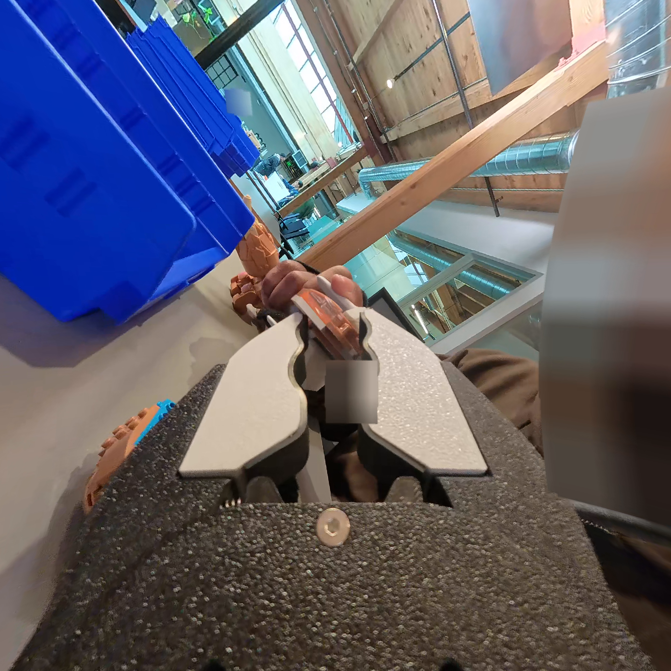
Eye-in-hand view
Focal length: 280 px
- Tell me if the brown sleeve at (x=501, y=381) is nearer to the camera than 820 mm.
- yes
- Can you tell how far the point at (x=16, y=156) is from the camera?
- The estimated depth of the point at (x=16, y=156) from the camera is 124 mm.
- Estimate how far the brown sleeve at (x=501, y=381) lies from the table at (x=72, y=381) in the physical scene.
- The straight-line distance between the table at (x=72, y=381) and the brown sleeve at (x=501, y=381) is 406 mm.
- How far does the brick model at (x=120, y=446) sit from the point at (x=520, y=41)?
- Measured in 3D, the distance from the point at (x=520, y=41) to the brick model at (x=120, y=446) is 2573 mm.
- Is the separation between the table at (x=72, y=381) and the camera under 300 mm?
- yes
